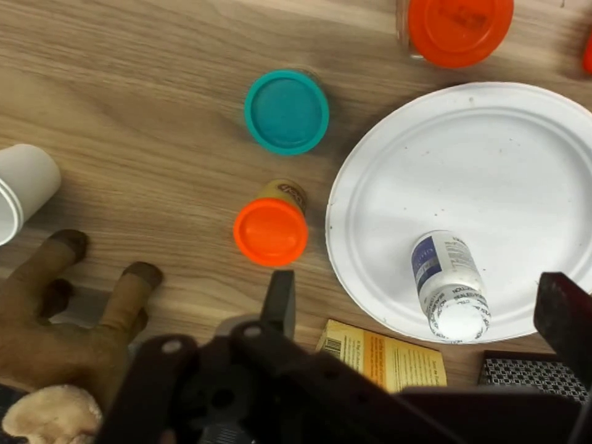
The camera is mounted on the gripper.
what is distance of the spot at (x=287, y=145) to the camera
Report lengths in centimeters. 28.3cm
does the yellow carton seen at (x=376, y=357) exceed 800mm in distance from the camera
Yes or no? no
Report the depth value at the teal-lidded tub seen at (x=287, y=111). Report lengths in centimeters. 27.4cm
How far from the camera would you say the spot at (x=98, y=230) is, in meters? 0.399m
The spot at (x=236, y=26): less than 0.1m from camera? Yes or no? no
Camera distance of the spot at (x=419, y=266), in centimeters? 32.8cm
